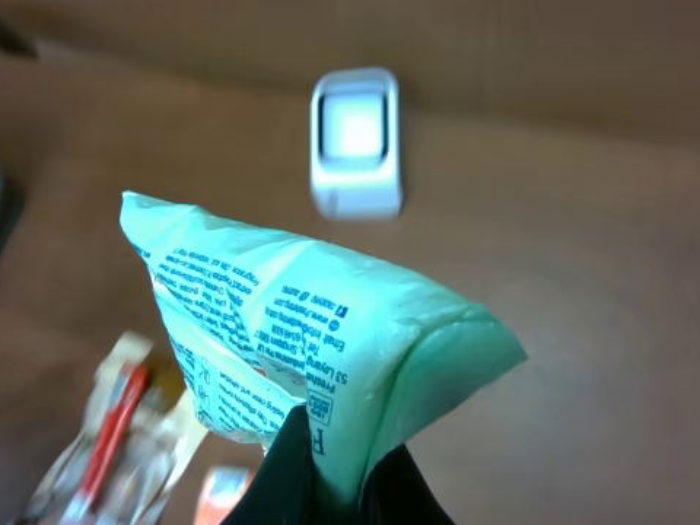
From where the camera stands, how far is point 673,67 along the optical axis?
0.390 m

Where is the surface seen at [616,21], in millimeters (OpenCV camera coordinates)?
(210, -191, 369)

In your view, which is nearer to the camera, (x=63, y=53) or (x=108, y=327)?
(x=108, y=327)

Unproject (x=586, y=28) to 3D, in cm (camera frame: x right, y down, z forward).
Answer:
(19.4, -19.2, 38.3)

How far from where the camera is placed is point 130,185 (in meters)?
0.612

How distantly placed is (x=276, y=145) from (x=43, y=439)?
1.397ft

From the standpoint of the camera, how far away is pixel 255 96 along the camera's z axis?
2.028ft

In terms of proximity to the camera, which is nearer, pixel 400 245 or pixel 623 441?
pixel 623 441

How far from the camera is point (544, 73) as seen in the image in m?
0.443

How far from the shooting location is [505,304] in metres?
0.455

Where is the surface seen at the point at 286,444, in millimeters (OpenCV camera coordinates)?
(-10, 29, 75)

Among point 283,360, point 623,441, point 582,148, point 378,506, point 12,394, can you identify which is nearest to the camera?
point 378,506

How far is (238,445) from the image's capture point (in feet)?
1.522

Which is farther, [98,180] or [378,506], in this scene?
[98,180]

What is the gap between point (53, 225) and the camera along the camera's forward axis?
0.618 metres

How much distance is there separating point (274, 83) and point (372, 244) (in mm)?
270

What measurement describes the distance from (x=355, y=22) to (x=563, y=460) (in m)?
0.450

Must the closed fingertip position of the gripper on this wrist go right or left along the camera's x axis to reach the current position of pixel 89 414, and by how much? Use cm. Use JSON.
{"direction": "left", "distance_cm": 27.9}

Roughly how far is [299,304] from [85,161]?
26.81 inches

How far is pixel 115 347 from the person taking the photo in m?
0.531

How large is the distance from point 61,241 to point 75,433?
24.6 cm

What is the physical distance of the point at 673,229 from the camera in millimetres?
444

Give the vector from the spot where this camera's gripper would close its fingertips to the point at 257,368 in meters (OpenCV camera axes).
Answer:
(-0.018, -0.012, 0.003)

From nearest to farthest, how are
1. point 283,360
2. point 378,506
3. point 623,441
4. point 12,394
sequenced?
point 378,506 → point 283,360 → point 623,441 → point 12,394

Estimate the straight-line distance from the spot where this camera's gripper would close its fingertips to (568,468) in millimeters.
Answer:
380

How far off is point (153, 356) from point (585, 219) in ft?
1.550

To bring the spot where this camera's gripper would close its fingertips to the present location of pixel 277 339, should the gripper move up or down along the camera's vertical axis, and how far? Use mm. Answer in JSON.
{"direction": "up", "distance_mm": 20}
